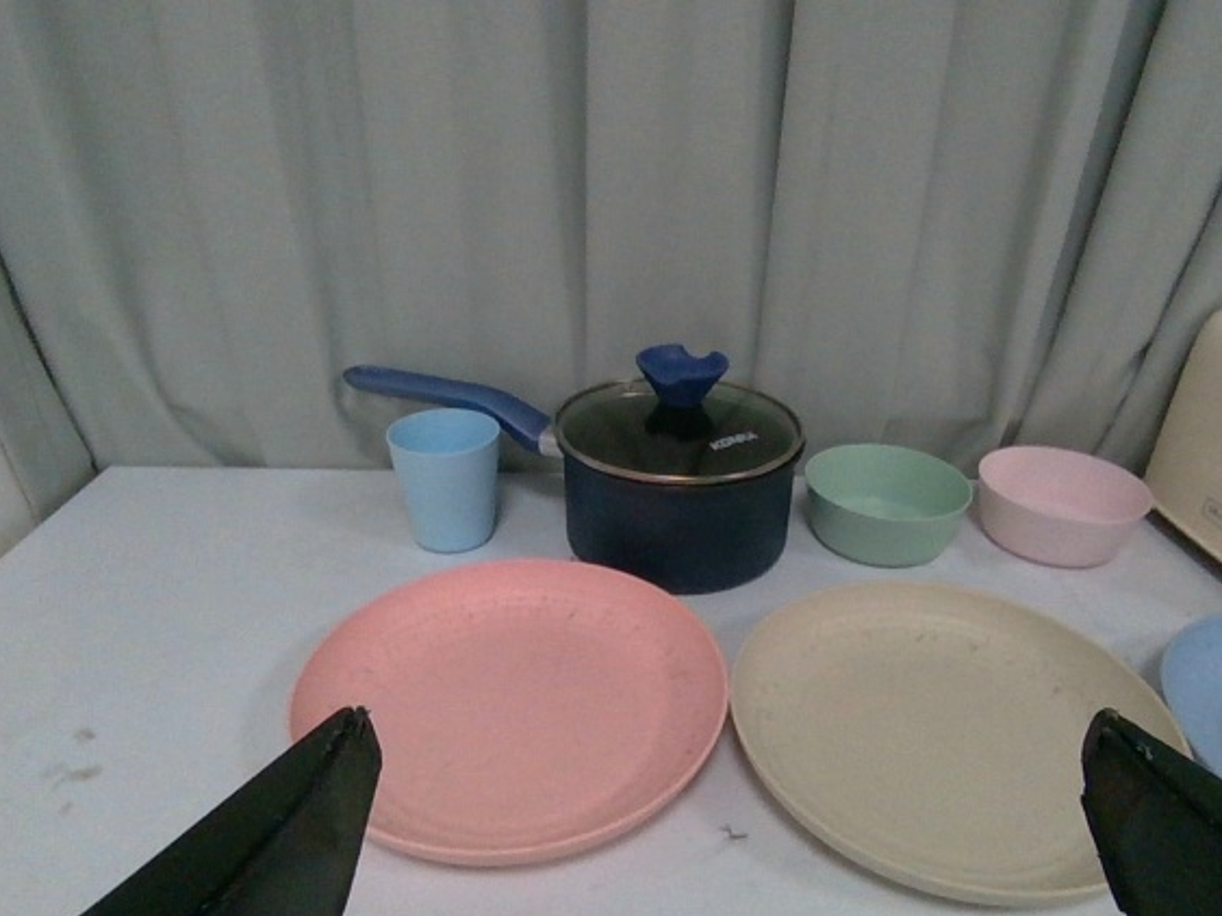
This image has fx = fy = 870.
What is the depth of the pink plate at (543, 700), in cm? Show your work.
True size ≈ 22.1 cm
Edge pixels: (291, 713), (726, 713)
Size in the image = 726 − 291 = 435 px
Depth = focal length × true size ÷ size in the image = 870 × 22.1 ÷ 435 = 44.2 cm
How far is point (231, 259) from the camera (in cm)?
59.2
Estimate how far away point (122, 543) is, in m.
0.621
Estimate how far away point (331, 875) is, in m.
0.089
